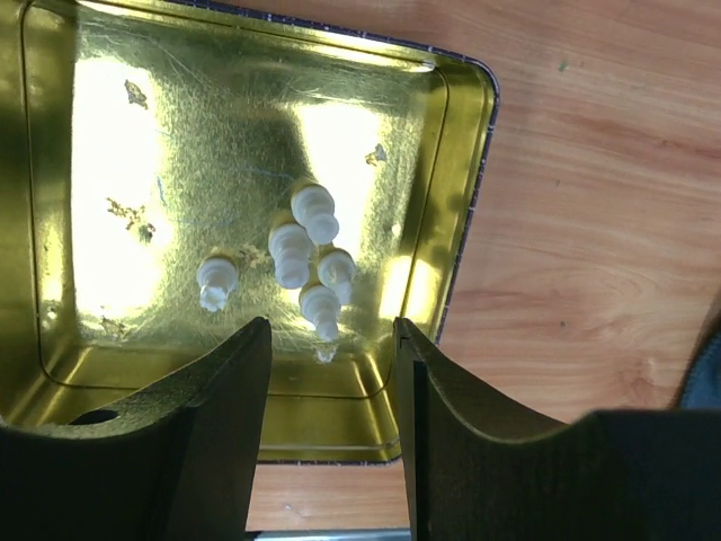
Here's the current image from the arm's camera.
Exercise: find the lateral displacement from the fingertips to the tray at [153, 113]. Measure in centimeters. 7.4 cm to the left
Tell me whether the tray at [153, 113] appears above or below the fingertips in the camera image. Above
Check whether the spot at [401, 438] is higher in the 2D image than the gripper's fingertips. No
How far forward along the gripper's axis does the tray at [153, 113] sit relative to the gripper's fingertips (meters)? Approx. 0.092 m
